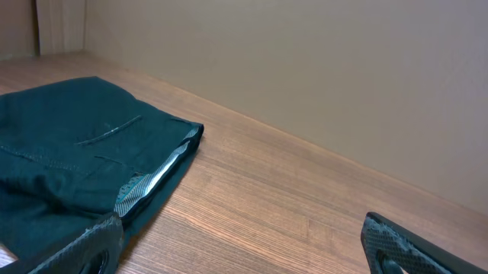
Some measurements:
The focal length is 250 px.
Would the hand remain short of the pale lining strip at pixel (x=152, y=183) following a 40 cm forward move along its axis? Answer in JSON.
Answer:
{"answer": false}
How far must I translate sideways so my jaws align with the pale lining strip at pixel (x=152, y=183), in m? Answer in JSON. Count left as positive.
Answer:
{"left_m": 0.115}
